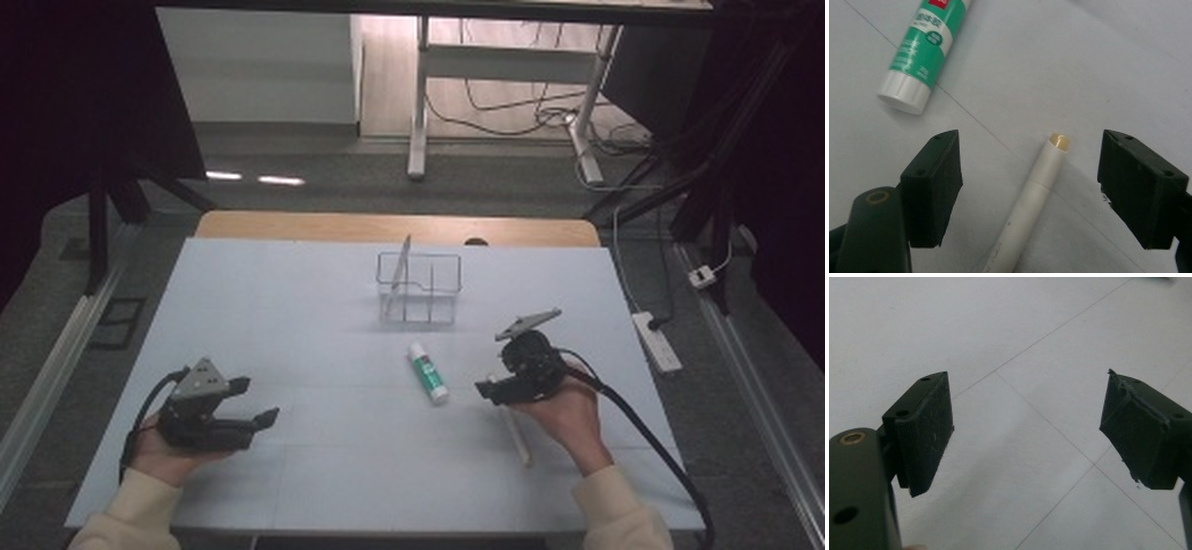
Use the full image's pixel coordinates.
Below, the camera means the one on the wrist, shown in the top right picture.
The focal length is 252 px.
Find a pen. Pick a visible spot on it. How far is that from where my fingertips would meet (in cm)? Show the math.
Where the fingertips would meet: pixel (1027, 148), depth ≈ 11.2 cm
Pen: pixel (1041, 186), depth ≈ 12.4 cm
Forward = object depth - fingertip depth = 12.4 - 11.2 = 1.2 cm
Right of the fingertips ≈ 0.8 cm
Down from the fingertips ≈ 2.0 cm
Distance = √(forward² + right² + down²) = √(1.2² + 0.8² + 2.0²) = 2.5 cm
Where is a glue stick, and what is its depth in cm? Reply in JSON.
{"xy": [927, 48], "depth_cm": 13.4}
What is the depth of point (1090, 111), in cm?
14.5
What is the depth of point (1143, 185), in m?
0.074
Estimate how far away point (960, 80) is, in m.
0.153
